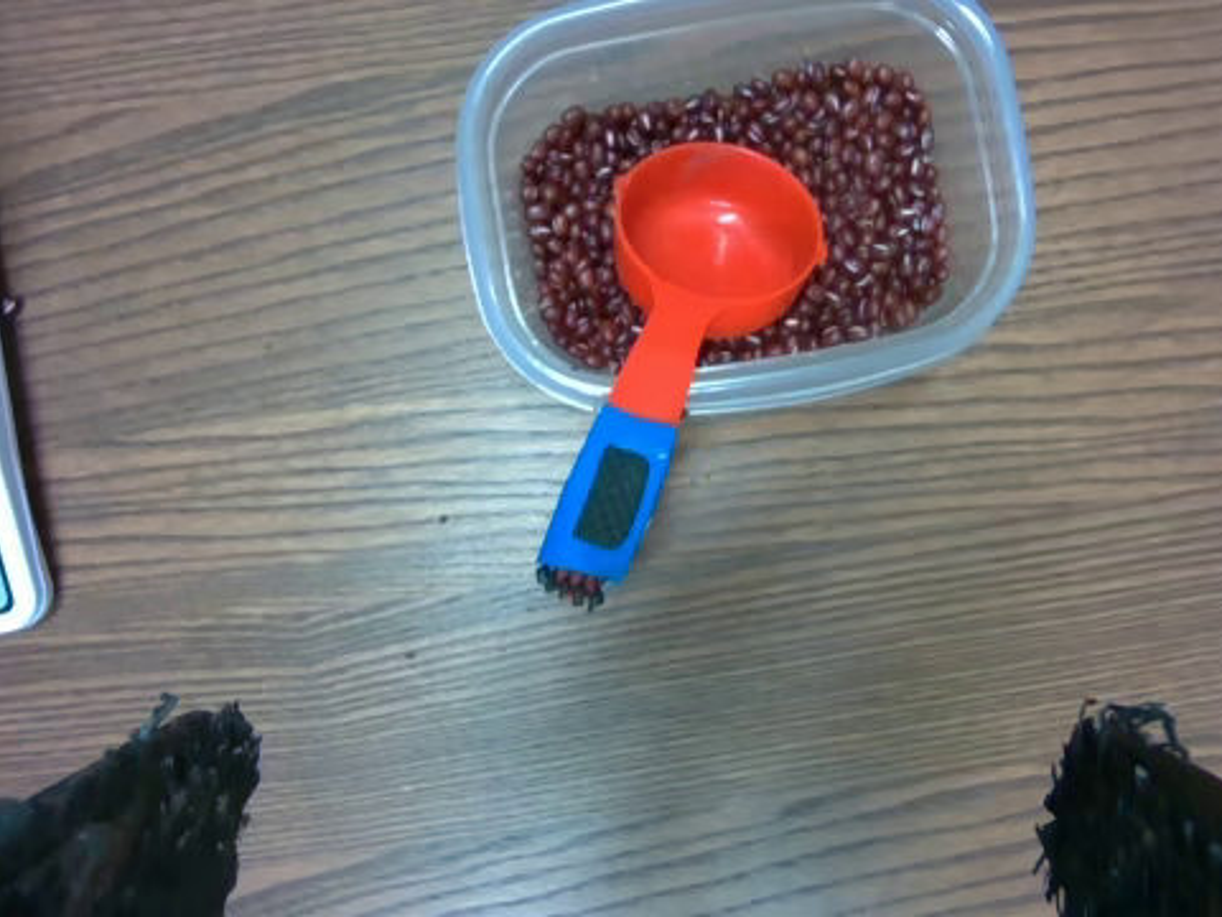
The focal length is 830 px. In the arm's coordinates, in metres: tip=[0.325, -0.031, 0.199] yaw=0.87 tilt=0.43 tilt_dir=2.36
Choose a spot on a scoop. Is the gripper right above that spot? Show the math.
Scoop: at (716, 220)
Where the gripper would land: (644, 548)
Offset right in the image ≈ 0.024 m
Offset up in the image ≈ 0.113 m
Image right, in the arm's axes = (cos(yaw), sin(yaw)) = (cos(0.87), sin(0.87)) = (0.645, 0.764)
Image up, in the arm's axes = (-sin(yaw), cos(yaw)) = (-0.764, 0.645)
Move = offset right × image right + offset up × image up = 0.024 × (0.645, 0.764) + 0.113 × (-0.764, 0.645) = (-0.071, 0.091) m
Goal = tip + move = (0.325, -0.031) + (-0.071, 0.091) = (0.254, 0.060) m
Length of the move = √((-0.071)² + 0.091²) = 0.115 m
Lined up (within 0.02 m)? 0.115 ≥ 0.02, so no
